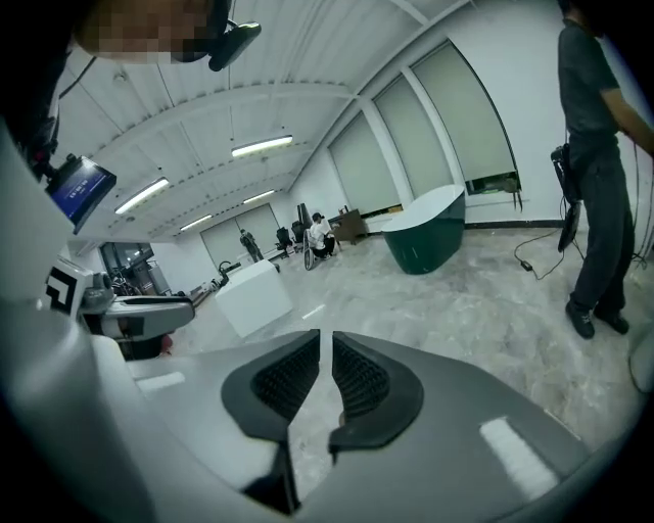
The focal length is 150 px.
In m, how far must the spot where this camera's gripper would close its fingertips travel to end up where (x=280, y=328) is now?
1.573

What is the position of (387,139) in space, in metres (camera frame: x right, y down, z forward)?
(0.975, -1.906, 2.095)

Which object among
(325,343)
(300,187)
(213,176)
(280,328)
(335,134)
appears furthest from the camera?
(300,187)

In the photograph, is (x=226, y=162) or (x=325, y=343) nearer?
(x=325, y=343)

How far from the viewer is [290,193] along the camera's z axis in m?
6.263

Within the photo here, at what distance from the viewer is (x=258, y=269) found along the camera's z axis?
1834 millimetres

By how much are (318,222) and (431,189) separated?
216.8 cm

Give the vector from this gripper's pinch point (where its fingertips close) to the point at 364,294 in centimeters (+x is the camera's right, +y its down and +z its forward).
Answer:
(35.7, 32.5, 135.1)

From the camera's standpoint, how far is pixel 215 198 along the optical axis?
3972 millimetres

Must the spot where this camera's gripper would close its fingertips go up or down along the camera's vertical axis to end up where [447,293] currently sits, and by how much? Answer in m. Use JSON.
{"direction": "down", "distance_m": 0.227}

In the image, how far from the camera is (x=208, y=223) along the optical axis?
505.0 centimetres

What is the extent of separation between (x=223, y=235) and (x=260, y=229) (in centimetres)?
147.7

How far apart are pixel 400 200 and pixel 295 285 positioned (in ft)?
7.859

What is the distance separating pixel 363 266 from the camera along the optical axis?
2.115 meters

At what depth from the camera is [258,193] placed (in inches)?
184.69

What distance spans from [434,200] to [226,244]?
21.413ft

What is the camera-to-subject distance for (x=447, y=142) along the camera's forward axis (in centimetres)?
146.0

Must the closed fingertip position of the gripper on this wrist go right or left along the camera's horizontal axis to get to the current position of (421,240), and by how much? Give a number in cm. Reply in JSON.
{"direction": "right", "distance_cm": 77.3}

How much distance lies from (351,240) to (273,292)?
90.92 inches

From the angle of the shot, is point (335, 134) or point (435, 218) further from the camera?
point (335, 134)

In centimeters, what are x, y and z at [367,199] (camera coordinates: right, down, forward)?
(87.4, -125.5, 329.6)

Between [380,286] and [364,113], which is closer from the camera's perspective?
[380,286]

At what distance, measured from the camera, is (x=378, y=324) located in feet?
3.352

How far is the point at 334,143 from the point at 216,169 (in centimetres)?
271.1

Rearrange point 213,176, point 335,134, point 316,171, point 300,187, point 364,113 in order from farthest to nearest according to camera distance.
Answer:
point 300,187, point 316,171, point 335,134, point 213,176, point 364,113

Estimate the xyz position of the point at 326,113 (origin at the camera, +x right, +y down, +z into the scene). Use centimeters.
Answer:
(-3.4, -281.8, 243.8)

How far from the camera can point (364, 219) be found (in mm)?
3569
